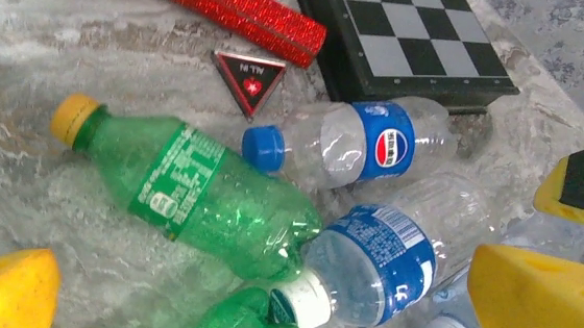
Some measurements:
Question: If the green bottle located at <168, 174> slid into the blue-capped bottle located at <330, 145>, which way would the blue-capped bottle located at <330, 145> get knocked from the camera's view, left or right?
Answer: Right

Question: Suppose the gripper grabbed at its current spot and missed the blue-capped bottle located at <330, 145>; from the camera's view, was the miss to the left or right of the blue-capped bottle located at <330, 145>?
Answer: Left

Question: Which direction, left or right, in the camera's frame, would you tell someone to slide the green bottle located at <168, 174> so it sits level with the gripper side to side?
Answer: Right

